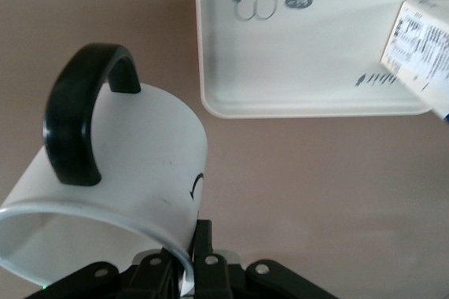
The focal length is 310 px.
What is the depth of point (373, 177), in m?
0.472
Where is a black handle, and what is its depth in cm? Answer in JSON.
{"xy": [99, 62], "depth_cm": 10.9}
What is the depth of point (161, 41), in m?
0.333
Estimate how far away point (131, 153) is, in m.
0.130
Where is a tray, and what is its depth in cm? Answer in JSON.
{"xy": [298, 5], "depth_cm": 30.8}
